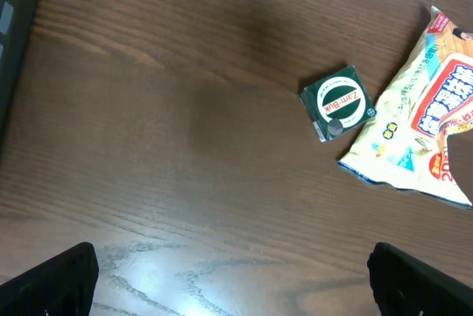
Query: Is the gripper pointing at the teal packet tightly enough, meaning within 0.05 meters? Reply YES or NO.
Result: NO
Query: Left or right of the gripper: the snack bag at pixel [448, 90]?
Result: right
Query: Moving forward 0.1 meters along where it's aimed, does the hand stay short of the snack bag at pixel [448, 90]? Reply YES or NO.
Result: YES
Query: How far does the TCP still need to travel forward to reach the level of the teal packet in m?
Result: 0.23
